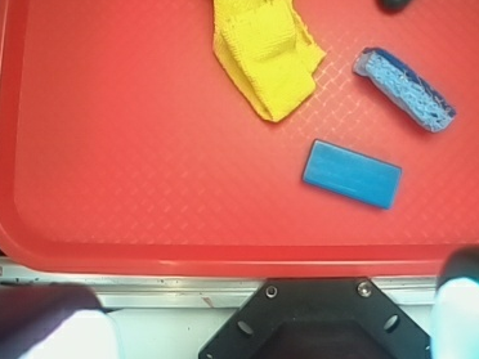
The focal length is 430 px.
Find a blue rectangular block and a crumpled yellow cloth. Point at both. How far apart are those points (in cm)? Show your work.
Blue rectangular block: pixel (353, 175), depth: about 27.9 cm
Crumpled yellow cloth: pixel (259, 43), depth: about 27.5 cm
Gap across the image: about 10.6 cm
Depth gap = 27.9 - 27.5 = 0.4 cm
Distance = sqrt(gap across the image^2 + depth gap^2) = sqrt(10.6^2 + 0.4^2) = 10.6 cm
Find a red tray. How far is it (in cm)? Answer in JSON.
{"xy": [122, 198], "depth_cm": 28.5}
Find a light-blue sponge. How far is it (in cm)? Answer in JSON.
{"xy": [404, 86], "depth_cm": 27.9}
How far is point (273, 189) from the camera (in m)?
0.288
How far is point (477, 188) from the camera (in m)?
0.292
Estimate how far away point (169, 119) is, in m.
0.292
